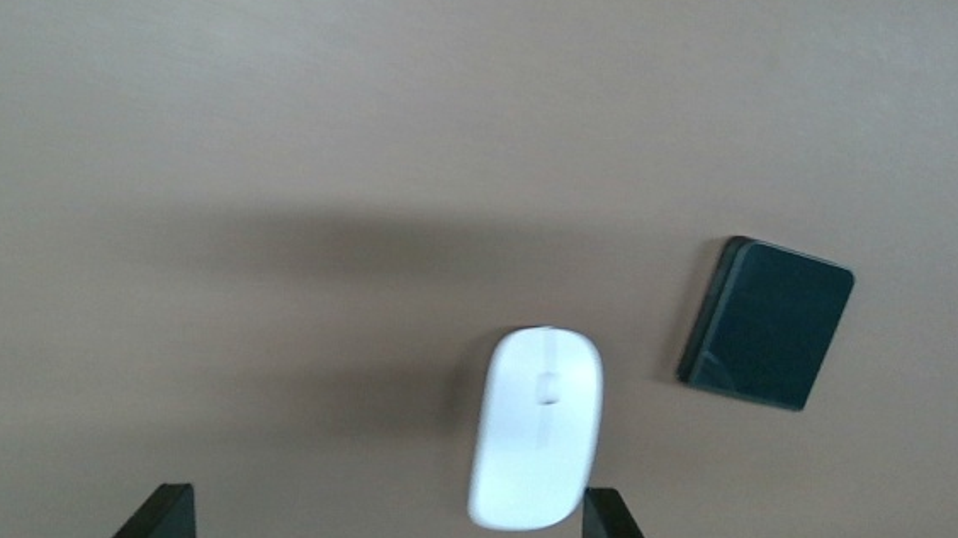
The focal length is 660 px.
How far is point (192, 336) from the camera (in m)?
0.31
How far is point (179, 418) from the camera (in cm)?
31.5
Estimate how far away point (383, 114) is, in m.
0.30
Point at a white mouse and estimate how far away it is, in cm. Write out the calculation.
Location: (546, 374)
Edges: (481, 422), (597, 439)
Apparent size = √((597 − 481)² + (439 − 422)²) = 117 px
Real size ≈ 6.1 cm
Distance from the camera = focal length × real size ÷ apparent size = 660 × 6.1 ÷ 117 = 34.4 cm
